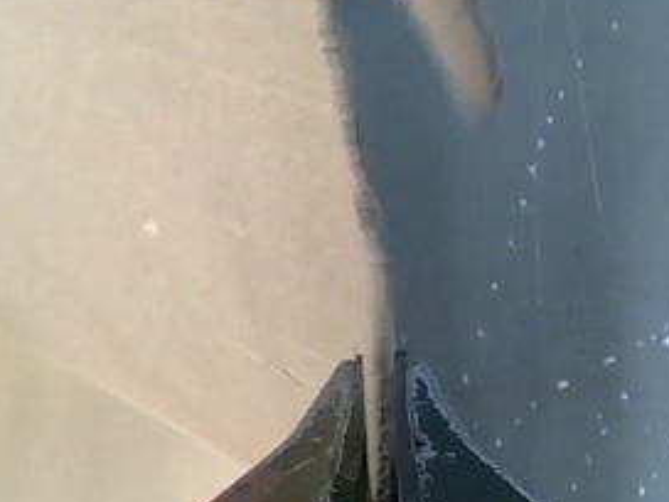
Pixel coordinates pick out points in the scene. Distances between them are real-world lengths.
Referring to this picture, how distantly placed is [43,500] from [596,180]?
0.218m

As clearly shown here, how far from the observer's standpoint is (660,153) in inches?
11.25

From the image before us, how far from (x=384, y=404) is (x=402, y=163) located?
0.678 feet

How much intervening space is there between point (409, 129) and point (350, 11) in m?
0.054

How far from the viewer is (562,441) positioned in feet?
0.924

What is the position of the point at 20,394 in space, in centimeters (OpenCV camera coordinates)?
(-11.3, 5.2, 35.9)

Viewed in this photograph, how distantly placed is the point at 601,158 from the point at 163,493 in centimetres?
18.0

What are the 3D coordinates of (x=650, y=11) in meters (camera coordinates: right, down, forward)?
(0.099, -0.076, 0.296)

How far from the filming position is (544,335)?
0.291 meters

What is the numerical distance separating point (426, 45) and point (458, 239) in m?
0.070

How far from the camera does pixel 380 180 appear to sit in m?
0.328

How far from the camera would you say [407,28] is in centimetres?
33.5

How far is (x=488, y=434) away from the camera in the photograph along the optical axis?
0.292 m

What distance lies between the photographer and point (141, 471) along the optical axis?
330 millimetres

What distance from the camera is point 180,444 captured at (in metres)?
0.326

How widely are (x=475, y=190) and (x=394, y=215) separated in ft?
0.095

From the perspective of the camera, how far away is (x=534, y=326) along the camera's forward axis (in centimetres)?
29.3

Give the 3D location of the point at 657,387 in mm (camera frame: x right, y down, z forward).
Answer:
(94, 39, 272)
